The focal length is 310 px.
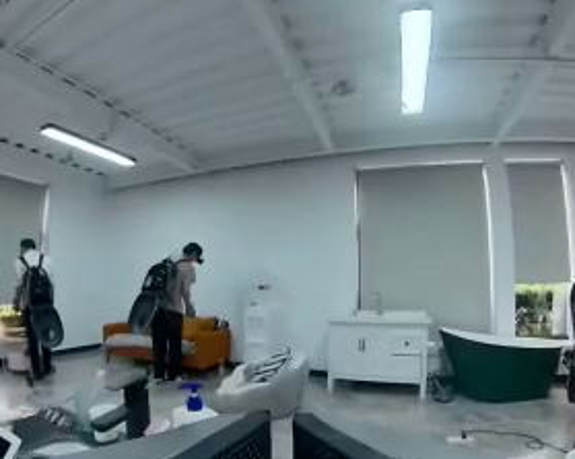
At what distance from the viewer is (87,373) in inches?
119.10

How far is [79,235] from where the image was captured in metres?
4.194

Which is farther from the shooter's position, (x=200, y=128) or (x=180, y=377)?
(x=200, y=128)

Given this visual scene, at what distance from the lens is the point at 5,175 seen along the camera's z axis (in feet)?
10.643

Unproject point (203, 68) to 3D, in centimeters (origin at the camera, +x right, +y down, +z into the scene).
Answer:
(-68.3, -131.8, 236.4)

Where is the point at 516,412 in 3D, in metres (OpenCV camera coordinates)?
(1.933, 1.503, 1.981)

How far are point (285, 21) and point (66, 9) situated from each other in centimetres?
143.7

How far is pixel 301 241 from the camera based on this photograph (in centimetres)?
368.3

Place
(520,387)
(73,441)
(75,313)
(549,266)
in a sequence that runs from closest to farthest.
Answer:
(73,441)
(520,387)
(549,266)
(75,313)

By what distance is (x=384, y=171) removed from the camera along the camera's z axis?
141.38 inches

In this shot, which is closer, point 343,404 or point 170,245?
point 343,404

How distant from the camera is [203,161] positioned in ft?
13.179

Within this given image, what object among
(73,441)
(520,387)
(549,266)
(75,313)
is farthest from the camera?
(75,313)

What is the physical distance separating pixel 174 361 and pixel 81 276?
2.329 metres

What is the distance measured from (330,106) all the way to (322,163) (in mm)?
897

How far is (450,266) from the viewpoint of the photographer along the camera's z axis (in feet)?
10.525

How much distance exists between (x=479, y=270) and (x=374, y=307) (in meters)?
1.260

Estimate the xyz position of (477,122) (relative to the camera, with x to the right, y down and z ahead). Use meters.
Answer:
(2.062, -1.206, 3.034)

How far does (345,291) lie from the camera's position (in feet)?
11.287

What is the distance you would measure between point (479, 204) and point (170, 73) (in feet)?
11.179

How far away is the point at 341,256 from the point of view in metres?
3.528

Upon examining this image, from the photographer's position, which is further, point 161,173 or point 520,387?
point 161,173

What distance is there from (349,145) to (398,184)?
0.738 meters
